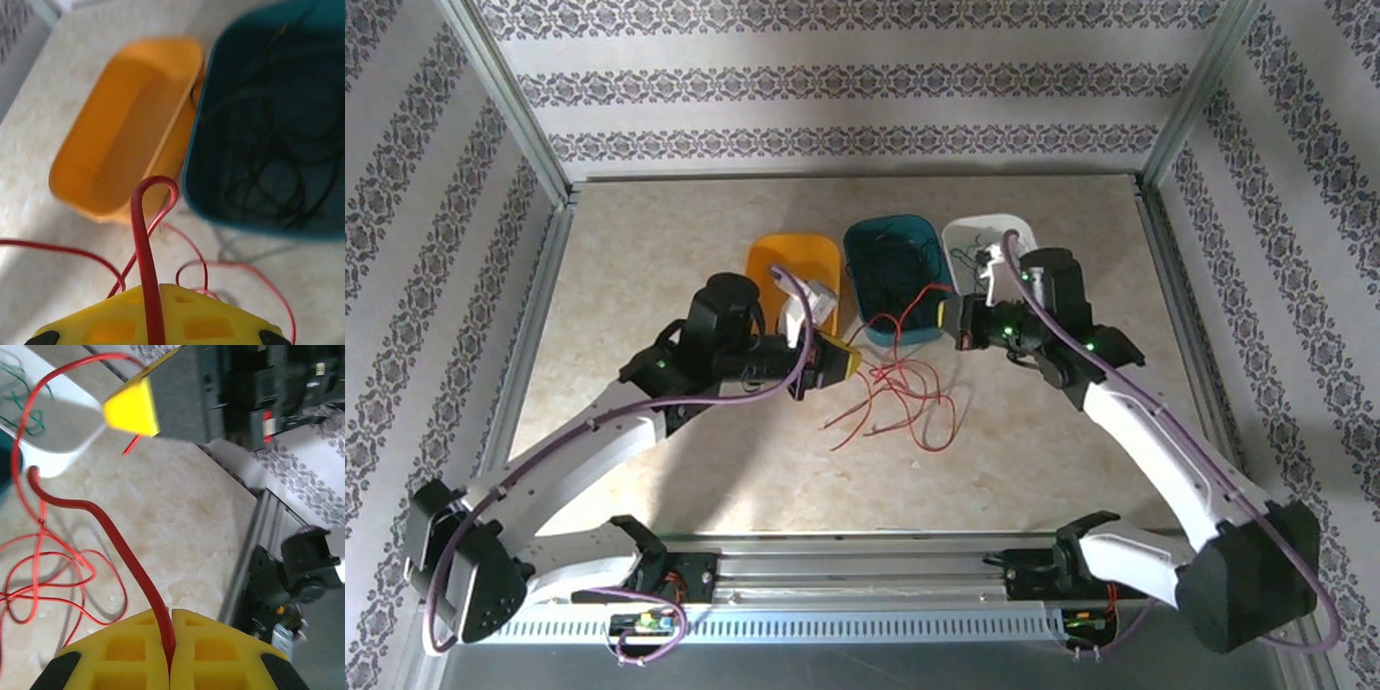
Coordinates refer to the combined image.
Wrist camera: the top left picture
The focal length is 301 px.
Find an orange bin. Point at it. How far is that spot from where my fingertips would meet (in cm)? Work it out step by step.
Where the fingertips would meet: at (154, 299), depth ~ 9.3 cm
Orange bin: at (122, 129), depth ~ 45.0 cm
Ahead = object depth - fingertip depth = 45.0 - 9.3 = 35.7 cm
Right of the fingertips ~ -4.6 cm
Down from the fingertips ~ -12.0 cm
Straight-line distance = sqrt(ahead**2 + right**2 + down**2) = sqrt(35.7**2 + (-4.6)**2 + (-12.0)**2) = 37.9 cm
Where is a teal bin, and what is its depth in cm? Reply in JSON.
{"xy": [228, 206], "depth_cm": 31.6}
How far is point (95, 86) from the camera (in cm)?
41.8
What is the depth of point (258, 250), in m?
0.288
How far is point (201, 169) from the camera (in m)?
0.301
